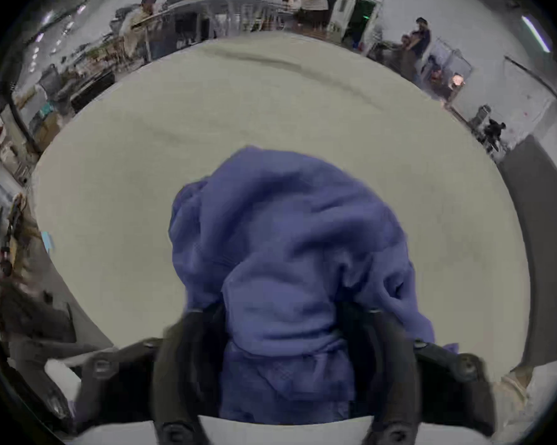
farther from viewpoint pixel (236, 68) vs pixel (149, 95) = pixel (236, 68)
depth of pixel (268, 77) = 28 cm
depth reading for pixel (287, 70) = 30 cm
